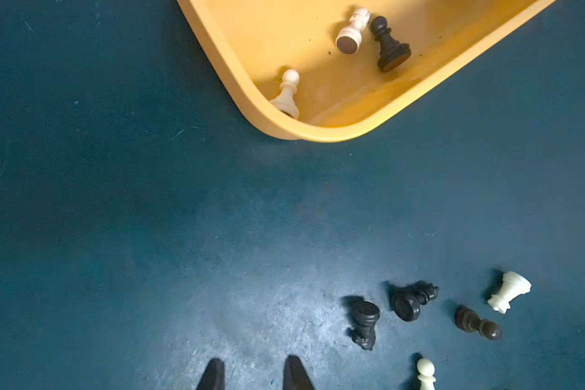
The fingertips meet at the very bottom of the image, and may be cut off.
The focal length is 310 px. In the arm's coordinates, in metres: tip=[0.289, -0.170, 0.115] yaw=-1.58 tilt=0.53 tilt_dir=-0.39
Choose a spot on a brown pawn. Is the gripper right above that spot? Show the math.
Brown pawn: pixel (468, 320)
Where the gripper would land: (218, 294)
Gap right in the image: about 0.180 m
Gap up in the image: about -0.024 m
Image right, in the arm's axes = (cos(yaw), sin(yaw)) = (cos(-1.58), sin(-1.58)) = (-0.009, -1.000)
Image up, in the arm's axes = (-sin(yaw), cos(yaw)) = (1.000, -0.009)
Move = gap right * image right + gap up * image up = 0.180 * (-0.009, -1.000) + (-0.024) * (1.000, -0.009) = (-0.026, -0.180) m
Goal = tip + move = (0.289, -0.170) + (-0.026, -0.180) = (0.263, -0.350) m
Distance to move = sqrt((-0.026)^2 + (-0.180)^2) = 0.182 m
Lined up (within 0.02 m)? 0.182 >= 0.02, so no
